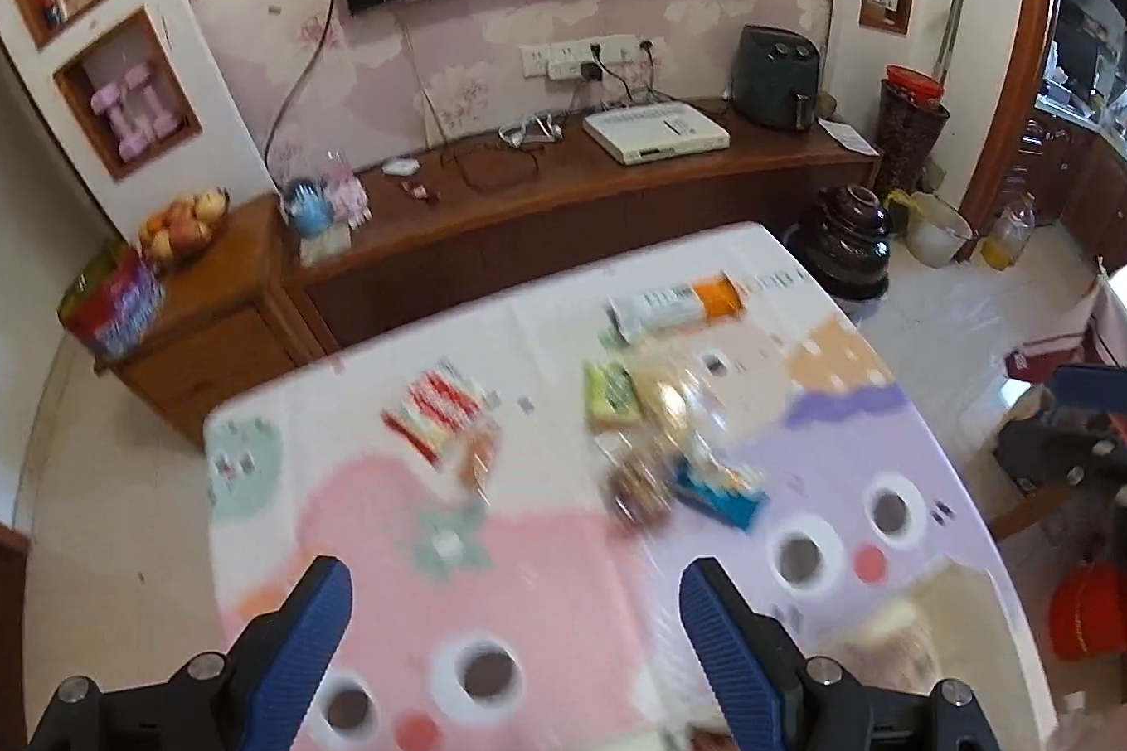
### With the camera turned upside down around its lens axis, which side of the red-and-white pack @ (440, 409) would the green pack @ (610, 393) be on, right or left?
left

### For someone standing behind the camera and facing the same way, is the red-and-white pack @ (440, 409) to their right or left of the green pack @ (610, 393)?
left

